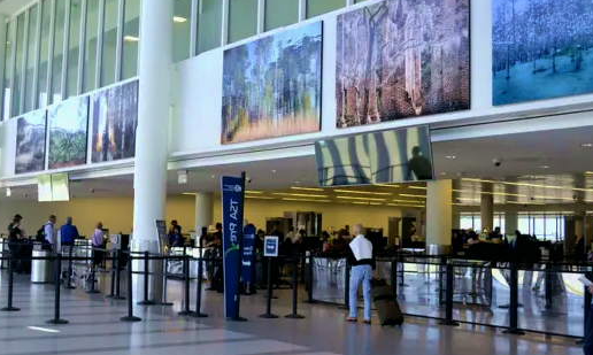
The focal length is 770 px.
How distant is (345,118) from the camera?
13625mm

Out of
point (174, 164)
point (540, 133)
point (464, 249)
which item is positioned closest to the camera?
point (540, 133)

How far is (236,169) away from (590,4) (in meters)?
11.2

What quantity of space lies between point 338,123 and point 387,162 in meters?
1.52

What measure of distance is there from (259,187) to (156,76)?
32.4ft

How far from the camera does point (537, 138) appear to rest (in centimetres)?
1215

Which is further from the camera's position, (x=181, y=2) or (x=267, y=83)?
(x=181, y=2)

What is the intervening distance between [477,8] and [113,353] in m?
7.02

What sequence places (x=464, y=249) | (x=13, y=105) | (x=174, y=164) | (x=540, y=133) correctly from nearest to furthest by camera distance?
(x=540, y=133)
(x=174, y=164)
(x=464, y=249)
(x=13, y=105)

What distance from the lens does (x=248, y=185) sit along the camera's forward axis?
26.1 m

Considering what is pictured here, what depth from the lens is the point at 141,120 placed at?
1798 cm

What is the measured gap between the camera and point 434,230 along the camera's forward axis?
2131 cm

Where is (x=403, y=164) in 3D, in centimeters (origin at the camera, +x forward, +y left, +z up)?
(1233, -170, 20)

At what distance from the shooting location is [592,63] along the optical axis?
9.79 m

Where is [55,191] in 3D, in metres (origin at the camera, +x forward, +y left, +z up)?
(24.42, 7.70, -0.44)

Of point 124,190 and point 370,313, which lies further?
point 124,190

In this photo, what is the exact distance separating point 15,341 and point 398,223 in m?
39.9

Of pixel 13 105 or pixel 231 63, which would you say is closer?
pixel 231 63

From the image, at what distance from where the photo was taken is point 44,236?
24.3 m

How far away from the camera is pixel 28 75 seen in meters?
27.8

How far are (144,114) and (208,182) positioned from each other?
22.6ft

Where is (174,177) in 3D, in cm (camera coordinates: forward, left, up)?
(2065, 329, 0)

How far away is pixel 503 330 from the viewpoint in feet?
38.5
